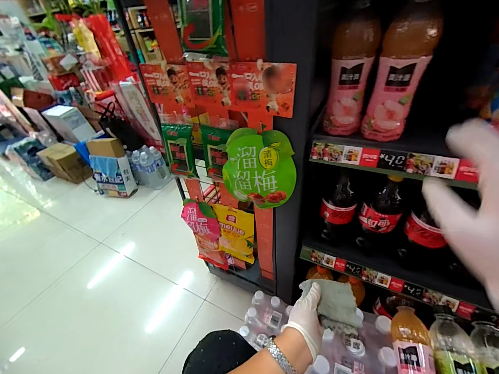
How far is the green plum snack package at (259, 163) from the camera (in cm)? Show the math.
Endpoints: (262, 131), (262, 208)
Physical size: about 16.2 cm
Size in the image = 208 - 131 = 77 px
Focal length: about 210 px
Depth = focal length * physical size / size in the image = 210 * 16.2 / 77 = 44.2 cm
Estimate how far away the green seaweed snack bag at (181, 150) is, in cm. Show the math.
Endpoints: (177, 124), (183, 176)
Physical size: about 13.1 cm
Size in the image = sqrt((183 - 177)^2 + (176 - 124)^2) = 52 px
Depth = focal length * physical size / size in the image = 210 * 13.1 / 52 = 52.9 cm
